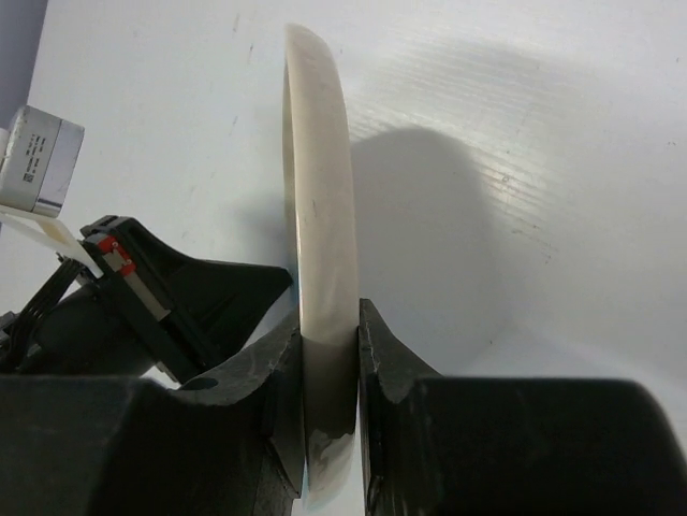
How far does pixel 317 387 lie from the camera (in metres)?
0.11

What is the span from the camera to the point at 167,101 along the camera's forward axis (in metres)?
0.35

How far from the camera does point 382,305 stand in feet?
0.89

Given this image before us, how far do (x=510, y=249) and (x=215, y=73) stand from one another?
0.26 m

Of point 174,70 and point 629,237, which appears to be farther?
point 174,70

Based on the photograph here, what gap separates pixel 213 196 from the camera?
331mm

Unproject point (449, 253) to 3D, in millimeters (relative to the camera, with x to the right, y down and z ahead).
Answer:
(57, -2, 249)

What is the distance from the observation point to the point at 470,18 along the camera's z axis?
239 mm

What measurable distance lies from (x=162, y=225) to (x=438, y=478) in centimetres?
37.0

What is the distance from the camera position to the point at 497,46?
233 mm

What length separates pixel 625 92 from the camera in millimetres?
207

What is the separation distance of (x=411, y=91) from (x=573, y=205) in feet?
0.38

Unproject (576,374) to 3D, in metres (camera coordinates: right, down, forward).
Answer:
(0.119, 0.063, 0.221)

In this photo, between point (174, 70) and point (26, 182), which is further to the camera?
point (174, 70)

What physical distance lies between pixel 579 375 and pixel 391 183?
0.495ft

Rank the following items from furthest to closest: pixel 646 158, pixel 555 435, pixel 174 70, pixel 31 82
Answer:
pixel 31 82 → pixel 174 70 → pixel 646 158 → pixel 555 435

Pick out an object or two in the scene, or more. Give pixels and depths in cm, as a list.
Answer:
- plate [322, 204]: 10.9 cm

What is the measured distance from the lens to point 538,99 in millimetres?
225
